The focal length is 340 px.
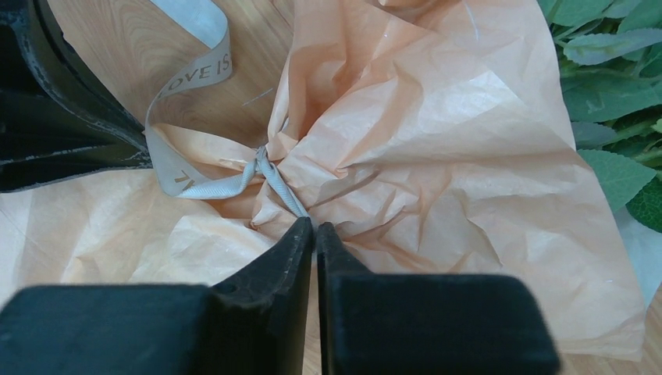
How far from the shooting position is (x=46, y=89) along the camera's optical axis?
0.385 ft

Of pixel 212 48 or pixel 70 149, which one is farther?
pixel 212 48

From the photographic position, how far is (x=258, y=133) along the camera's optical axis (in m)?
0.218

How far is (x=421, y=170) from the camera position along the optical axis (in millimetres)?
153

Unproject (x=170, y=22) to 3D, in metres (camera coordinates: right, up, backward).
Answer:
(-0.106, 0.110, -0.224)

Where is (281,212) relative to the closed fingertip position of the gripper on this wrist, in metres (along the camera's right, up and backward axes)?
(-0.015, 0.006, -0.004)

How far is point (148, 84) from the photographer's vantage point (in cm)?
22.6

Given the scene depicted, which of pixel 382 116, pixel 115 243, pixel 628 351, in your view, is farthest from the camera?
pixel 115 243

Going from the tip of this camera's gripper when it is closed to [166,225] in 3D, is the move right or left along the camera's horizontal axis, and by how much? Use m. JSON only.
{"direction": "left", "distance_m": 0.075}

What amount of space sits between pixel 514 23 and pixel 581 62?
30 mm

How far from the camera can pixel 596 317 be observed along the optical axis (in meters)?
0.150

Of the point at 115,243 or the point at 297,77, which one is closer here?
the point at 297,77

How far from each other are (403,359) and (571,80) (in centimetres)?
17.2

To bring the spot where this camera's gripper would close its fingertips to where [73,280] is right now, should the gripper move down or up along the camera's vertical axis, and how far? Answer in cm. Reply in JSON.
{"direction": "down", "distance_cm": 4.7}

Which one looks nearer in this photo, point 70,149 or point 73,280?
point 70,149

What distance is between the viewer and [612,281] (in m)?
0.145

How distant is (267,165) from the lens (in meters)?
0.158

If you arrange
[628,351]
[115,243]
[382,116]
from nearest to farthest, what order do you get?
1. [382,116]
2. [628,351]
3. [115,243]

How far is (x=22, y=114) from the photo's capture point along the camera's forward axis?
13.2cm

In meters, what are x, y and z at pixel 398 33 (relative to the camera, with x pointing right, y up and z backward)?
(0.034, 0.073, -0.159)

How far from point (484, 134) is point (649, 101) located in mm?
89

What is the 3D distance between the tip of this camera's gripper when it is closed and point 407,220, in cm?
4.6

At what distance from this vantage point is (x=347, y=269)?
0.290ft

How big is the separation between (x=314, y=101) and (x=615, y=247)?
14.6 cm

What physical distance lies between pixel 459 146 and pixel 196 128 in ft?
0.553

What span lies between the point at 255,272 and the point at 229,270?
2.82 inches

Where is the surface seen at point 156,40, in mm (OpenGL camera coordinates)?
(-116, 99, -225)
